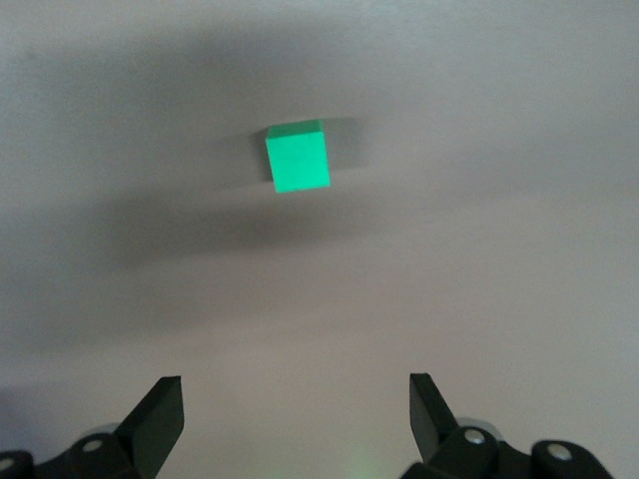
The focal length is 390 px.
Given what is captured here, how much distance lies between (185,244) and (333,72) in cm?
16.9

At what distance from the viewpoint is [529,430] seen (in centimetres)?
43.5

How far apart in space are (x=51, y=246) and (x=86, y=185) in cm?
6.6

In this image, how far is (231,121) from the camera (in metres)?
0.257

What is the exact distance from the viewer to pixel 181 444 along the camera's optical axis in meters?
0.427

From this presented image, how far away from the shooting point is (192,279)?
1.045ft

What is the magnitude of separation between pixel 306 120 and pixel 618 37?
20.1cm

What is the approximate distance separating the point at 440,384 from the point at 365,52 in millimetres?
318

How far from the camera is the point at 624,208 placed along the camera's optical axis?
11.73 inches

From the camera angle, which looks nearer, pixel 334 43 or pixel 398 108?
pixel 334 43

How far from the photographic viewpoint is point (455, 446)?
100 mm

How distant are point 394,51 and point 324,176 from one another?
8.9cm

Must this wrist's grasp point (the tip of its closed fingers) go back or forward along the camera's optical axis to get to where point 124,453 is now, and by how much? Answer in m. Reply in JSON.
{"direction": "back", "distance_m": 0.062}

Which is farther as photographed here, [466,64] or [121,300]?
[121,300]

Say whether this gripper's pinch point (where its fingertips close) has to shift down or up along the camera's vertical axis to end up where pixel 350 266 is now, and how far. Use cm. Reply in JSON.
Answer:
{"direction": "up", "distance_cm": 3.9}

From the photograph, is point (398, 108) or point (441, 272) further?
point (441, 272)

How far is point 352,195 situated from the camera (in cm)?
28.6

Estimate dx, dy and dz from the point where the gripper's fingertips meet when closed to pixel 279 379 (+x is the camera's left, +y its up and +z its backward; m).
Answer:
(0.031, -0.077, -0.216)

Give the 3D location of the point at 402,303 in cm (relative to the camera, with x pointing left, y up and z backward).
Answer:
(-7.1, -5.5, -33.8)

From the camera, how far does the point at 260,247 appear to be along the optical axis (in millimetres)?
305

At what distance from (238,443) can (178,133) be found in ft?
1.131

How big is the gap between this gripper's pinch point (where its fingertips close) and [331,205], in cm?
15.4

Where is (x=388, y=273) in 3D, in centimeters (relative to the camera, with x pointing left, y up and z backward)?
(-5.6, -2.7, -32.2)

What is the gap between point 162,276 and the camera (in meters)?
0.316

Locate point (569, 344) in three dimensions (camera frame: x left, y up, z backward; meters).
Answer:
(-0.239, -0.100, -0.370)

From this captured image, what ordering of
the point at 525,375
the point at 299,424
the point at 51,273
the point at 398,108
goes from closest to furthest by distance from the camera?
1. the point at 398,108
2. the point at 51,273
3. the point at 525,375
4. the point at 299,424

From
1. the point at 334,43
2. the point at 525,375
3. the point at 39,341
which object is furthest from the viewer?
the point at 525,375
